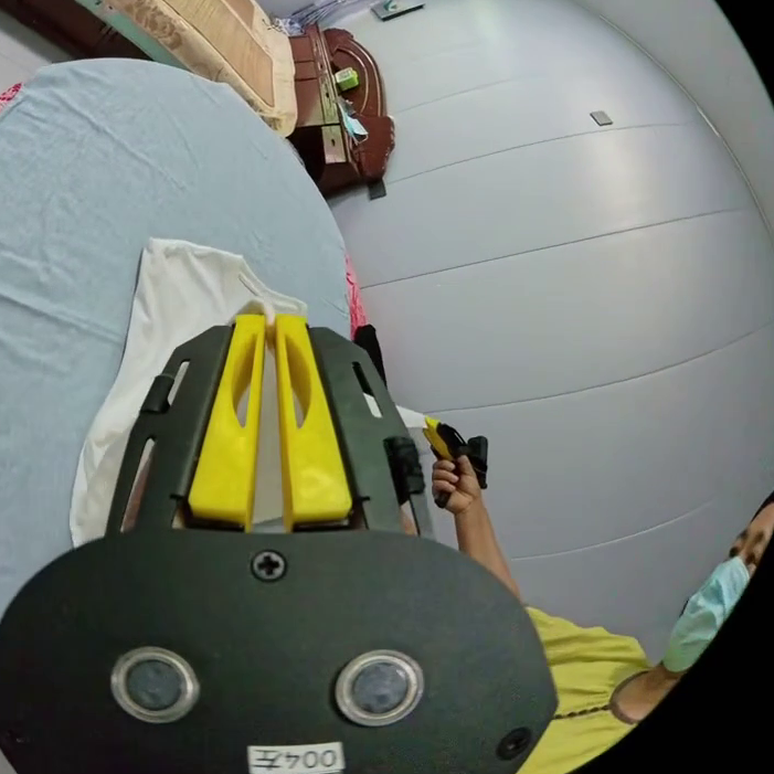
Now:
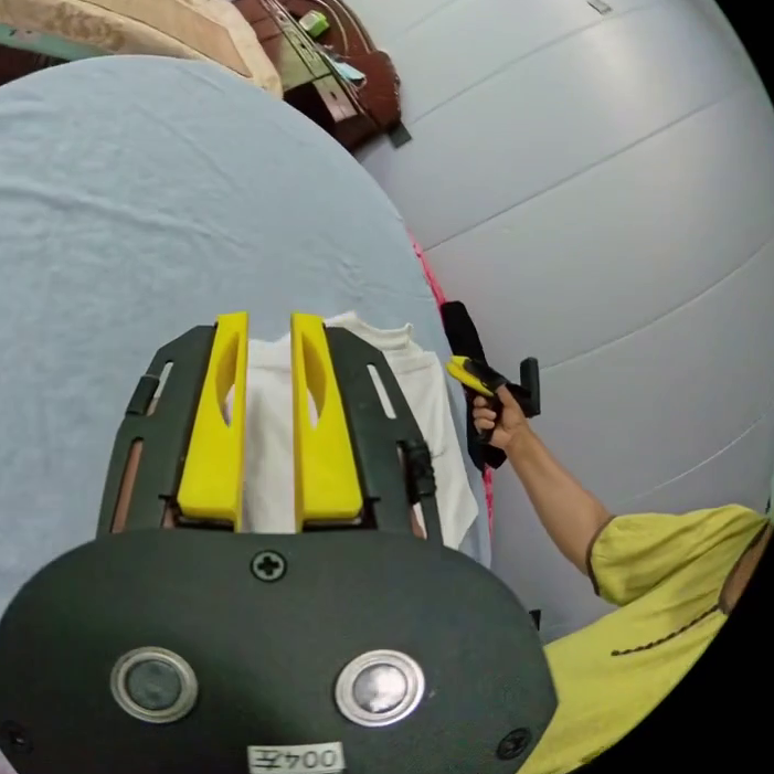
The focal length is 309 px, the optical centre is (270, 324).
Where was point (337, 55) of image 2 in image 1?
[352, 111]
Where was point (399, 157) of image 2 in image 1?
[370, 207]
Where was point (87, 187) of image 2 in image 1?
[112, 127]
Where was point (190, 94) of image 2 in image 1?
[193, 101]
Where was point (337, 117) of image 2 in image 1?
[328, 161]
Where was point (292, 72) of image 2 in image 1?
[309, 113]
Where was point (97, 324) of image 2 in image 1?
[91, 181]
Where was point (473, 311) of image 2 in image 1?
[392, 348]
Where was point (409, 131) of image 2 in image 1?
[385, 189]
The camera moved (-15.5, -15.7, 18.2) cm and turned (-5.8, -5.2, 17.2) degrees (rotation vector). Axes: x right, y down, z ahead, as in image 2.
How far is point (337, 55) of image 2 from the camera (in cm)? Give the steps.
In image 1: (352, 111)
Lens distortion: too large to triangulate
Depth by eye ≈ 135.1 cm
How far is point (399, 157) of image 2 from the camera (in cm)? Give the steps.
In image 1: (370, 207)
Lens distortion: too large to triangulate
Depth by eye ≈ 126.3 cm
